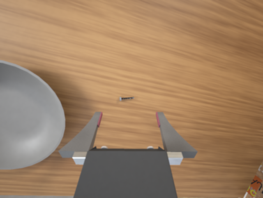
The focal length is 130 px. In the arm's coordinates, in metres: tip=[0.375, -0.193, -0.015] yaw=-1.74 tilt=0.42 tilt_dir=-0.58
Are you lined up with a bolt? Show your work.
Bolt: at (126, 98)
Spot straight below the gripper: (123, 99)
Offset right in the picture ≈ 0.005 m
Offset up in the picture ≈ 0.001 m
Picture right, in the arm's axes = (cos(yaw), sin(yaw)) = (cos(-1.74), sin(-1.74)) = (-0.168, -0.986)
Picture up, in the arm's axes = (-sin(yaw), cos(yaw)) = (0.986, -0.168)
Move = offset right × picture right + offset up × picture up = 0.005 × (-0.168, -0.986) + 0.001 × (0.986, -0.168) = (0.000, -0.005) m
Goal = tip + move = (0.375, -0.193) + (0.000, -0.005) = (0.375, -0.198) m
Distance to move = √(0.000² + (-0.005)²) = 0.005 m
Lined up (within 0.02 m)? 0.005 < 0.02, so yes
